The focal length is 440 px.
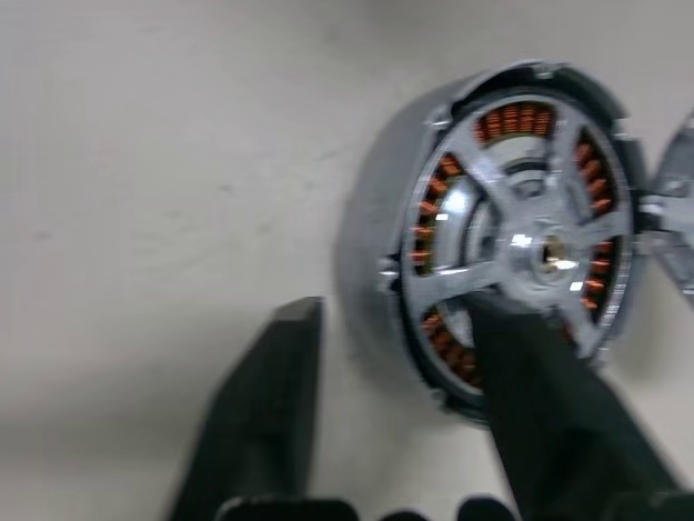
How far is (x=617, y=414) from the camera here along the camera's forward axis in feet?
0.202

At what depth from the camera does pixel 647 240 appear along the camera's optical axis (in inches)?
5.21

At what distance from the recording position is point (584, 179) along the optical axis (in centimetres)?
12.5

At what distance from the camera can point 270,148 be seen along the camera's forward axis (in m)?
0.103

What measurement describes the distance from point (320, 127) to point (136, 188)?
4.5 cm

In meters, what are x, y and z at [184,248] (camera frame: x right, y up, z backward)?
(-0.036, 0.003, -0.098)

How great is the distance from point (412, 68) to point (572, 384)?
8.9cm

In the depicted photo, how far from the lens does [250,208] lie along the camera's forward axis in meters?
0.103

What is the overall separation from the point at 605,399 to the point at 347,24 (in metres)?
0.097

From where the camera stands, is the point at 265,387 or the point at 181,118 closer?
the point at 265,387

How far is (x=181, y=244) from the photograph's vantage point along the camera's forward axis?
0.319ft

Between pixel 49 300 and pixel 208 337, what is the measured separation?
0.108 ft

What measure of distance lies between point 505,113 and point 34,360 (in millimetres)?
122

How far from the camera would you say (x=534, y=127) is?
11.6 cm

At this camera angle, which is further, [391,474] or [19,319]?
[391,474]

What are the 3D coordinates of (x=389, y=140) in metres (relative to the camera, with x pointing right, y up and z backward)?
(0.011, 0.031, -0.115)

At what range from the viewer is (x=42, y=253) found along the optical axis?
0.281 feet

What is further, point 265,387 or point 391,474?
point 391,474

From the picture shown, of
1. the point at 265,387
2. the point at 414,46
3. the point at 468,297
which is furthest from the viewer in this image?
the point at 414,46

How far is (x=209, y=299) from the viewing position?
0.332ft

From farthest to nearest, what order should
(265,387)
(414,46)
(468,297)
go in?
1. (414,46)
2. (468,297)
3. (265,387)

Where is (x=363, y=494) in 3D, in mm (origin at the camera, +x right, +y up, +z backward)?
(5, -66, -123)
